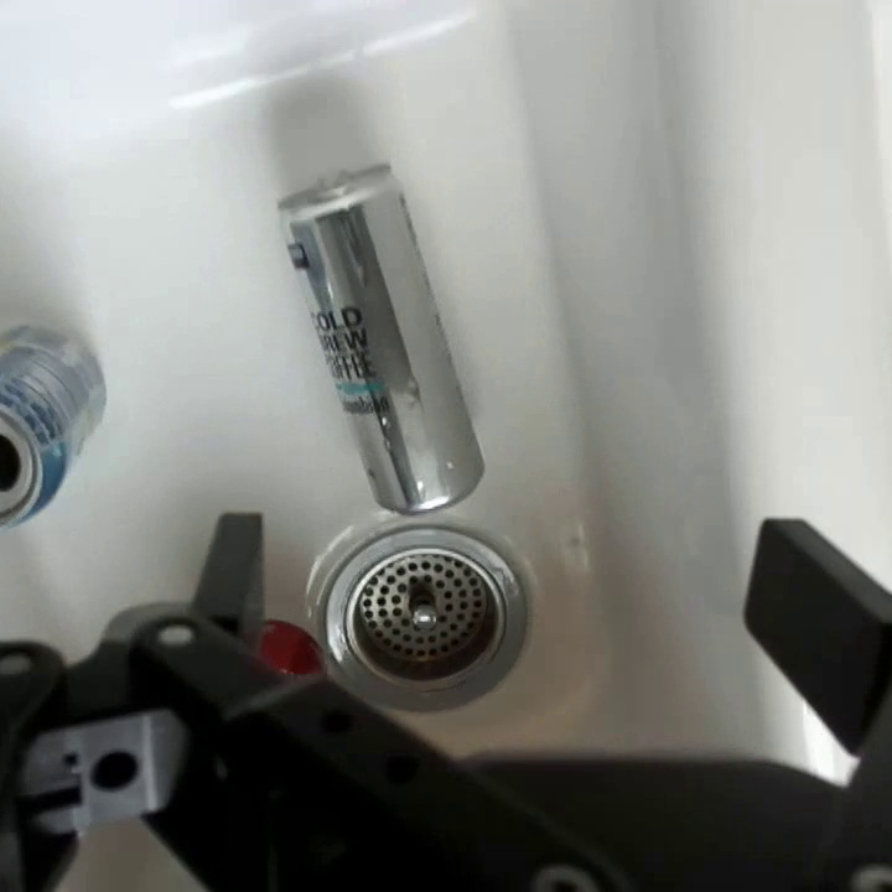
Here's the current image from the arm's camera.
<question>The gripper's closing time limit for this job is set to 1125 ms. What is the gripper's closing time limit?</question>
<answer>1125 ms</answer>
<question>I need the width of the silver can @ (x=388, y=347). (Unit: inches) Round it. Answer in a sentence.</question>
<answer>The true width of the silver can @ (x=388, y=347) is 2 inches.</answer>
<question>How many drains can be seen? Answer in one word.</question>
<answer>One</answer>
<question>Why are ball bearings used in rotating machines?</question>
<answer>They reduce friction between moving parts so that shafts can turn smoothly.</answer>
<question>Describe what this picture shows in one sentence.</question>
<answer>A black robotic gripper reaches into a white sink where a silver cold brew coffee can lies near the drain, with a blue can at the left edge and a partly hidden red object beside the gripper.</answer>
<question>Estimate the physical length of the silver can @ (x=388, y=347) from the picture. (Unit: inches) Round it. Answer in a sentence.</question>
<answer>Along its longest axis, the silver can @ (x=388, y=347) measures 6 inches.</answer>
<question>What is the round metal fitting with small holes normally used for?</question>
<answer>Draining water and catching debris</answer>
